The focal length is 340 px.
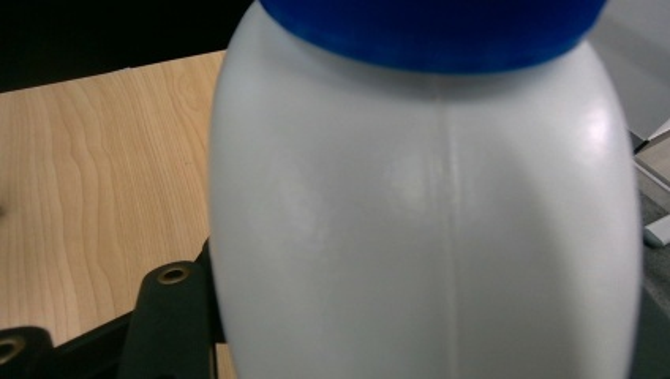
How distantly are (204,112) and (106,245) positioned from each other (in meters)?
0.172

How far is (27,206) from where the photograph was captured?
0.973 ft

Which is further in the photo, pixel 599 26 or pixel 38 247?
pixel 599 26

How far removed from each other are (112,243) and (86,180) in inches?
3.15

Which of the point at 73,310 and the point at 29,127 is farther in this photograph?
the point at 29,127

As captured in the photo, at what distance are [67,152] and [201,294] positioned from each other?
363 millimetres

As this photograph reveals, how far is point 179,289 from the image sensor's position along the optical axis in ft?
0.219

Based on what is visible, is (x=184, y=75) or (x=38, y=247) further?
(x=184, y=75)

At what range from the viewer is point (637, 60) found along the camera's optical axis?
113.2 cm

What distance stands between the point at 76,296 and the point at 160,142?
0.526 ft

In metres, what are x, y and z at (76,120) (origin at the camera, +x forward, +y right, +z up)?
(0.362, -0.273, 0.074)

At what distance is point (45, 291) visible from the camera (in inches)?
10.01

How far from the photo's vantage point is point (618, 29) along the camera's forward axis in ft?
3.738

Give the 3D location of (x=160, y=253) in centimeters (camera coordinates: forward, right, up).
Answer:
(27.7, -14.1, -5.1)

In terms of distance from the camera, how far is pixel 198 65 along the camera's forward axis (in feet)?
1.423

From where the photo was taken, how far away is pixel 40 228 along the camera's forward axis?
28.5 cm

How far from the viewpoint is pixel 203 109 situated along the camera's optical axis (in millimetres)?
384

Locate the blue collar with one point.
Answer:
(430, 27)
